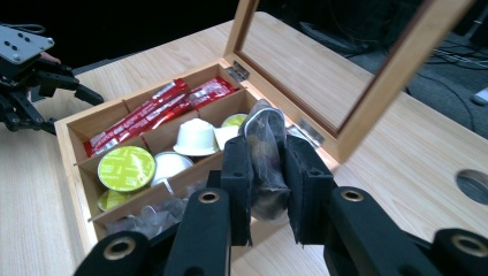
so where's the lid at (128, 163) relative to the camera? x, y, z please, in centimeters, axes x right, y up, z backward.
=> [-11.7, -2.7, -25.4]
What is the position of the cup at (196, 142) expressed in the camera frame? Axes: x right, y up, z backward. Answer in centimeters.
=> [-5.1, -0.5, -27.3]
